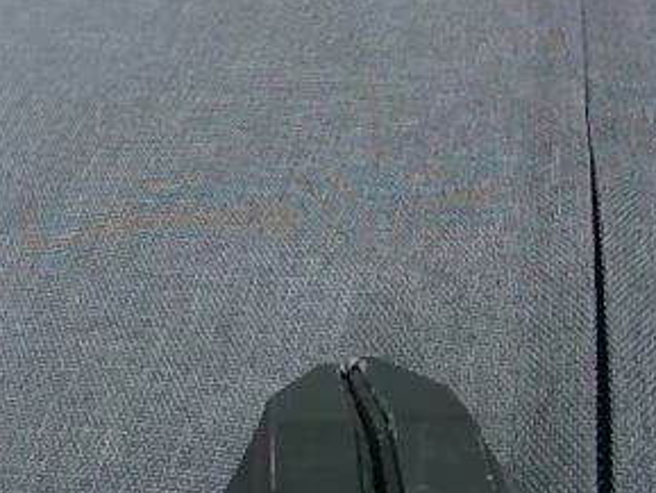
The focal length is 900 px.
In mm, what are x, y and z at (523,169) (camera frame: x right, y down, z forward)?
(27, -11, 127)

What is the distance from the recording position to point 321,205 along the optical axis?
0.13 m

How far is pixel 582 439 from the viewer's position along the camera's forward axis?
92 mm

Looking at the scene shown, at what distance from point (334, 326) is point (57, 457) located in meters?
0.04

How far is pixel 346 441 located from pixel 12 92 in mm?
112

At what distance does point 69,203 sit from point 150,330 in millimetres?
32

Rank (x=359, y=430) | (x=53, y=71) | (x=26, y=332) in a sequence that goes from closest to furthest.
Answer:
(x=359, y=430) → (x=26, y=332) → (x=53, y=71)

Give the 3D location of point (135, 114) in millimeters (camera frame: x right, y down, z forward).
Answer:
(-32, -22, 150)

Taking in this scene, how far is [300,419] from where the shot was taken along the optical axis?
0.08 metres

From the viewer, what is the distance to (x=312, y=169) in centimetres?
13.2

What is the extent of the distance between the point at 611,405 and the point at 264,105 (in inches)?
3.02

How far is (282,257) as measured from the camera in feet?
0.39

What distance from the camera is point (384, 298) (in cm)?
11.2

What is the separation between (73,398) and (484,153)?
6.6 cm

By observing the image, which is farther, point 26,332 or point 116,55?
point 116,55

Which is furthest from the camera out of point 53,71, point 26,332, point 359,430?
point 53,71

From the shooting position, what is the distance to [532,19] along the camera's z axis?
15.9 cm

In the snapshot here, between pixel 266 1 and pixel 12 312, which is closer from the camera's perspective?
pixel 12 312

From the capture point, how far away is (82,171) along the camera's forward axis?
5.52 inches

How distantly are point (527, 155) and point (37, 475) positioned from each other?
0.08 metres

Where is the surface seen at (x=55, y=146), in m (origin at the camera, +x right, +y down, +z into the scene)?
(-0.045, -0.016, 0.146)

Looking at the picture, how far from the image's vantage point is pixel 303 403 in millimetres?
82
